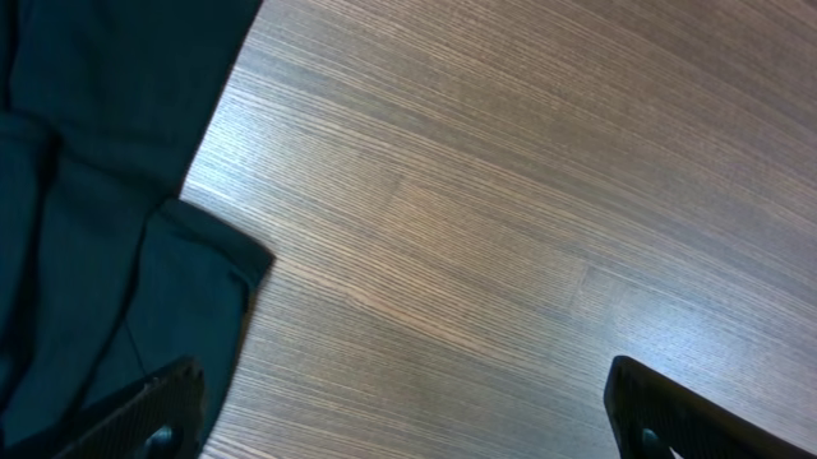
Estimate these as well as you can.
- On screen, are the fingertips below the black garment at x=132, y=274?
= yes
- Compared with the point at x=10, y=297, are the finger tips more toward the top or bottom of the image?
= bottom
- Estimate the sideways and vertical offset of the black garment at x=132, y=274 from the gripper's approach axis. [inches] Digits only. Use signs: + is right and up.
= -7.0, -2.7
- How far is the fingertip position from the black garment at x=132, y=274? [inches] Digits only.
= 9.6
